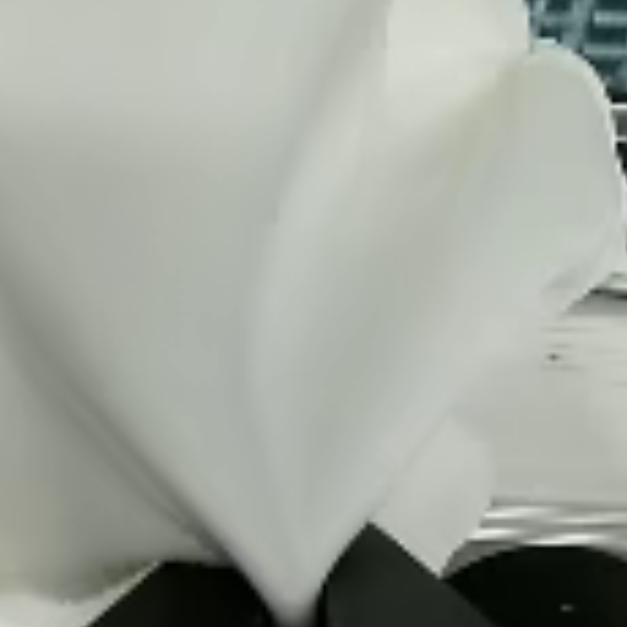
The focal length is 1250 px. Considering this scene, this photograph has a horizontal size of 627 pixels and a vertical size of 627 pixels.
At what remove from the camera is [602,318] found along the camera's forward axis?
0.409 meters

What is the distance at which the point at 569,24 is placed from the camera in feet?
1.201

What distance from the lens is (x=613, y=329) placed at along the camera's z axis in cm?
41.1

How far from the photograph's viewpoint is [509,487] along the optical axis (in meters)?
0.436

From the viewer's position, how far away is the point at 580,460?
432mm

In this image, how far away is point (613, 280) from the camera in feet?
1.321

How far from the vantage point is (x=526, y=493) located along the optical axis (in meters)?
0.437
